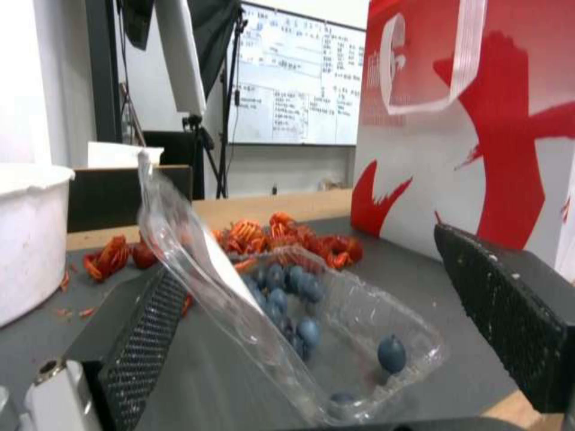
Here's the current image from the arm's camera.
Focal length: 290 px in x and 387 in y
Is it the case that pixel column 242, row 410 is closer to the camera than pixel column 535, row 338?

No

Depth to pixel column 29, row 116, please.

528 mm

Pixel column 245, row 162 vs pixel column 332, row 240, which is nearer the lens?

Pixel column 332, row 240

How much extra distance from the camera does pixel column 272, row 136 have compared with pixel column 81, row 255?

2211 mm

